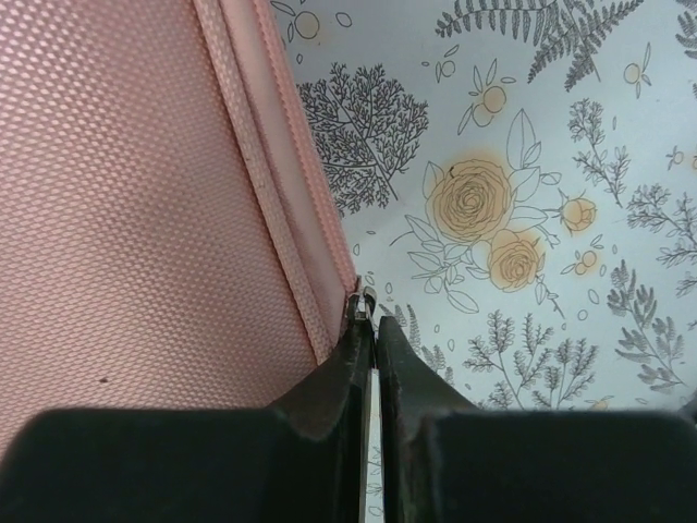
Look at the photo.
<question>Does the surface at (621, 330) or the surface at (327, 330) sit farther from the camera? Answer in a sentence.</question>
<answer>The surface at (621, 330) sits farther back.</answer>
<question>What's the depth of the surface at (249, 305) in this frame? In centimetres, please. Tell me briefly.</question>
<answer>Close to 11.8 centimetres.</answer>
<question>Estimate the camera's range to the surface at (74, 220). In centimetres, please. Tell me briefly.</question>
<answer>Estimated at 11.0 centimetres.</answer>
